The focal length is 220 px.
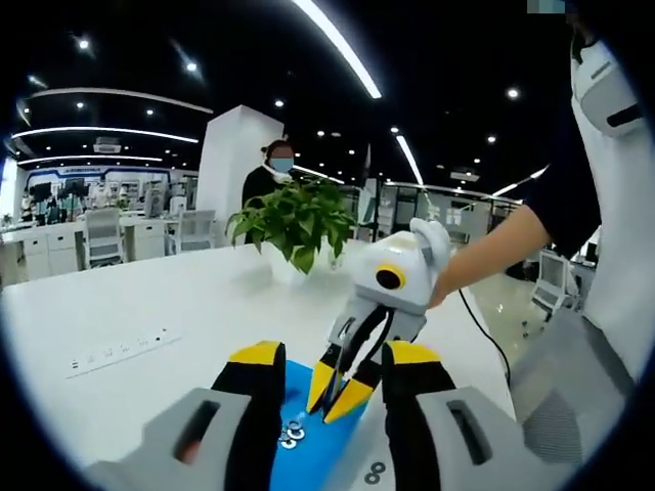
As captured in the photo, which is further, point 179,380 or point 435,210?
point 435,210

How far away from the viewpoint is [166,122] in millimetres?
2923

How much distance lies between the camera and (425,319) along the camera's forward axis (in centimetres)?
18.5

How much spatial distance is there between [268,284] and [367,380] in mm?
537

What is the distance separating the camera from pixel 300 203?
62.0 cm

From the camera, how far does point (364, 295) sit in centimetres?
21.1

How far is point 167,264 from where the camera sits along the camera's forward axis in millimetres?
670

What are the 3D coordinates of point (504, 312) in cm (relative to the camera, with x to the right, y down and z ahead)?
(237.7, 92.1, 216.3)

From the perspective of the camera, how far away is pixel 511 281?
3.488 meters

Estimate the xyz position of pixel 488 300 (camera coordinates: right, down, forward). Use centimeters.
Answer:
(241.8, 83.9, 260.4)

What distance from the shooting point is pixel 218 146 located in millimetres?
2850

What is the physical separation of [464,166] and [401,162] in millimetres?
1661

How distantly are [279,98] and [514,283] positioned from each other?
5797 mm

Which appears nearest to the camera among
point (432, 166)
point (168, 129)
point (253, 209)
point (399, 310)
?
point (399, 310)

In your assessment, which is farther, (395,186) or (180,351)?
(395,186)

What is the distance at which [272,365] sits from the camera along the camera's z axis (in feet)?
0.259

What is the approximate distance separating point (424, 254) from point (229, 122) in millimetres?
3652
